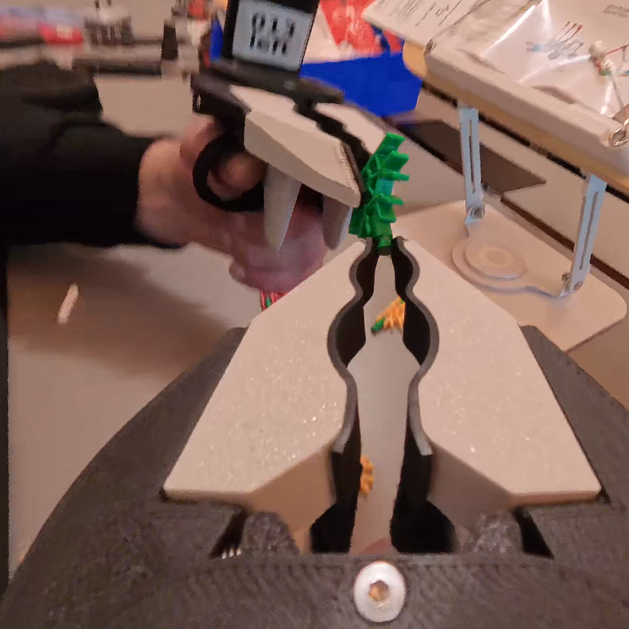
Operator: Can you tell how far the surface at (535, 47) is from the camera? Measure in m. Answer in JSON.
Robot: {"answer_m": 0.293}
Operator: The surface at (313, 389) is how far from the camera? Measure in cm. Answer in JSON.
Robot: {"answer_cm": 8.2}
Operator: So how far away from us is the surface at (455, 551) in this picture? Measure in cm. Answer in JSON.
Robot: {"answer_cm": 23.9}
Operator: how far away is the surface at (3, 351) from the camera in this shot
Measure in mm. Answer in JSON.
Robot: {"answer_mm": 337}
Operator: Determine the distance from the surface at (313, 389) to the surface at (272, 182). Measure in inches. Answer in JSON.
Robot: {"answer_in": 5.4}
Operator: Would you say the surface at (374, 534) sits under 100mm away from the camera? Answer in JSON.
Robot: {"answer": false}
